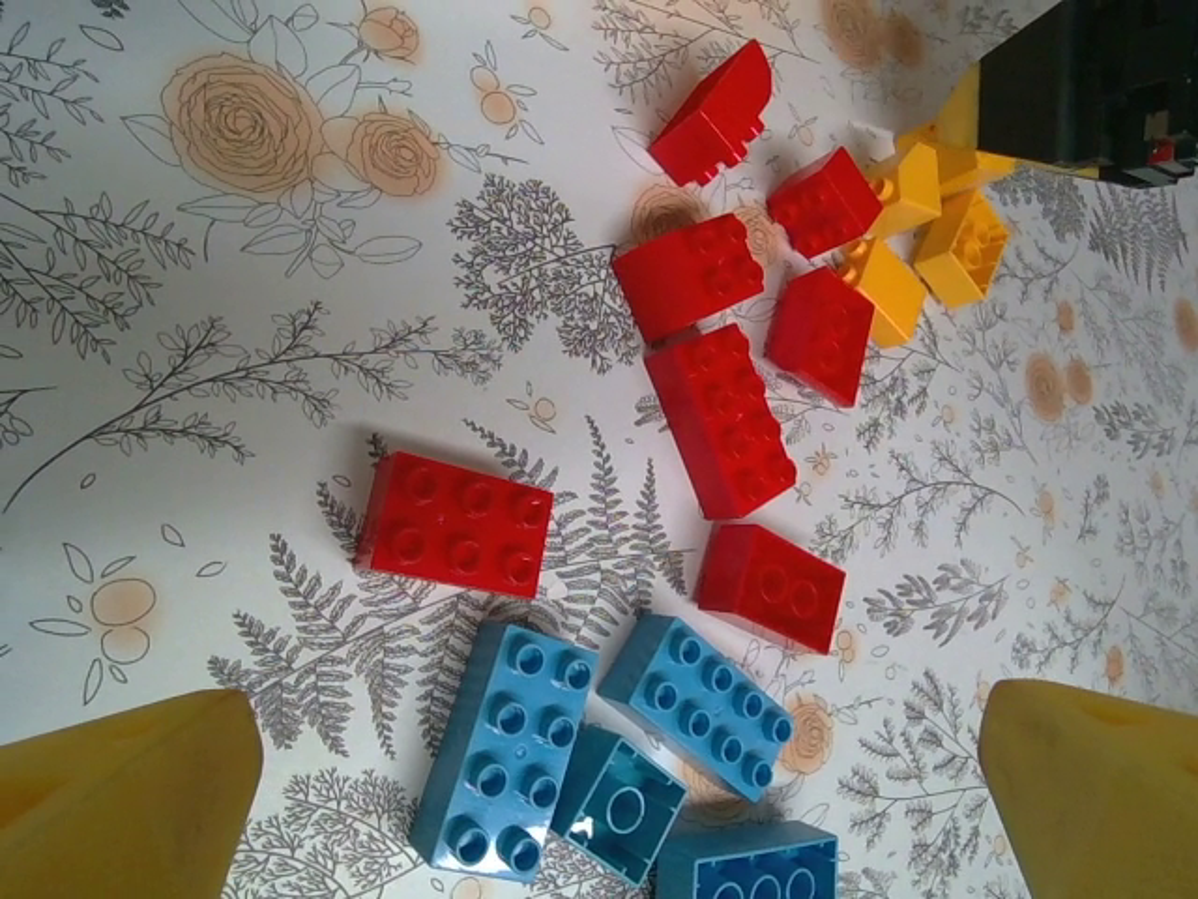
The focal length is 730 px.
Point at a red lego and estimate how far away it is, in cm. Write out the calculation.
Pixel: (453, 525)
Edge pixels: (444, 583), (467, 469)
Size in the image = √((467 - 444)² + (583 - 469)²) = 116 px
Physical size ≈ 3.1 cm
Depth = focal length · physical size / size in the image = 730 · 3.1 / 116 = 19.5 cm
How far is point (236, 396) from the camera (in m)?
0.190
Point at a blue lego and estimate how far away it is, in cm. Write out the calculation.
Pixel: (515, 750)
Edge pixels: (445, 736), (566, 775)
Size in the image = √((566 - 445)² + (775 - 736)²) = 127 px
Physical size ≈ 3.6 cm
Depth = focal length · physical size / size in the image = 730 · 3.6 / 127 = 20.7 cm
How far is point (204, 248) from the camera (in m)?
0.190
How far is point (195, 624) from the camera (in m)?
0.179
